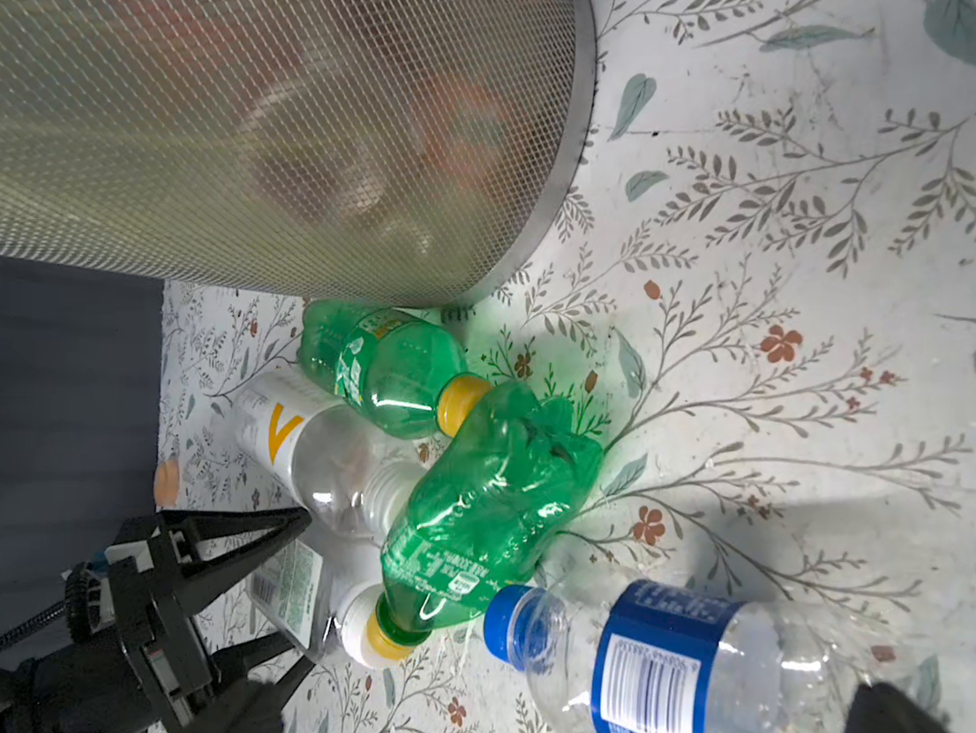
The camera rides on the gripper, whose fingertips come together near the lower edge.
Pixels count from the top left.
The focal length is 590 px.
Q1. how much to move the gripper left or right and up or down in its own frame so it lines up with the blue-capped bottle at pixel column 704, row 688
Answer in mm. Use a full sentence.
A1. In gripper coordinates, pointing the fingers straight at the blue-capped bottle at pixel column 704, row 688 calls for a shift of 42 mm right and 65 mm down.

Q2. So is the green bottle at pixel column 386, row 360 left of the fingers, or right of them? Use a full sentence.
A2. In the photo, the green bottle at pixel column 386, row 360 is found to the left of the gripper.

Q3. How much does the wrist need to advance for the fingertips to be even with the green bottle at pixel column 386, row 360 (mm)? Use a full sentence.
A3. Ignoring sideways offset, the green bottle at pixel column 386, row 360 is ahead of the fingertips along the approach axis by 213 mm.

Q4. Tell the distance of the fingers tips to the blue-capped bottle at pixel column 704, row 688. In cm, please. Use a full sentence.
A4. The separation between the fingertips and the blue-capped bottle at pixel column 704, row 688 measures 9.4 cm.

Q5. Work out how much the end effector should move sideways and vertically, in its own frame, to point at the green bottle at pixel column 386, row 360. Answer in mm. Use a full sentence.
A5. The alignment correction needed for the green bottle at pixel column 386, row 360 in the gripper's own frame is 88 mm left and 42 mm down.

